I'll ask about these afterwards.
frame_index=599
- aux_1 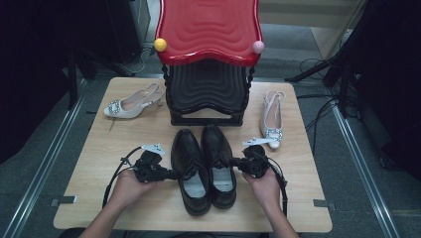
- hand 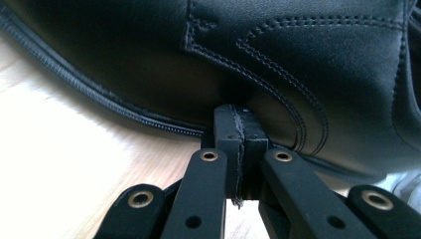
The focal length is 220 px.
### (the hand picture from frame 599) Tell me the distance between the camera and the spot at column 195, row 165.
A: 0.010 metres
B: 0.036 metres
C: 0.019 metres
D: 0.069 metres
D

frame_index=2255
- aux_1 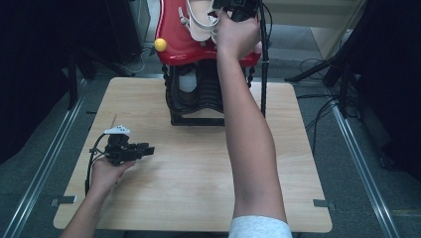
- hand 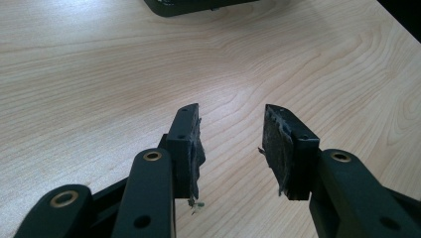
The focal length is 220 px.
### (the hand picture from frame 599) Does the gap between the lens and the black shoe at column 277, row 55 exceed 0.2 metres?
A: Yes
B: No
B

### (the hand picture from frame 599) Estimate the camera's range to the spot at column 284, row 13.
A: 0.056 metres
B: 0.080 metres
B

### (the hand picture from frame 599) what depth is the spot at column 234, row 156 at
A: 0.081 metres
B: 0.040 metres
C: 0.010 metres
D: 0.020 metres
A

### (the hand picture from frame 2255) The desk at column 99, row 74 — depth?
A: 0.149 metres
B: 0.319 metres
A

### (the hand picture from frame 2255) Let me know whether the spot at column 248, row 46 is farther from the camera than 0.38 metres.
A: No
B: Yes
A

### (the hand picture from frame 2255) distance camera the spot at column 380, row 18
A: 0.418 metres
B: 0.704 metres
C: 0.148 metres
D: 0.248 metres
A

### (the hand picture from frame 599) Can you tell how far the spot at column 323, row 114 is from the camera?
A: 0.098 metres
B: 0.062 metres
A

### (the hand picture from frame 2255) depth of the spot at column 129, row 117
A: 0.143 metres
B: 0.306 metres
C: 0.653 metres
A

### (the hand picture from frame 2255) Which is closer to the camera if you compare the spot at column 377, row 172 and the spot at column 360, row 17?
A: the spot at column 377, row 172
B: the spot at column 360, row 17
A

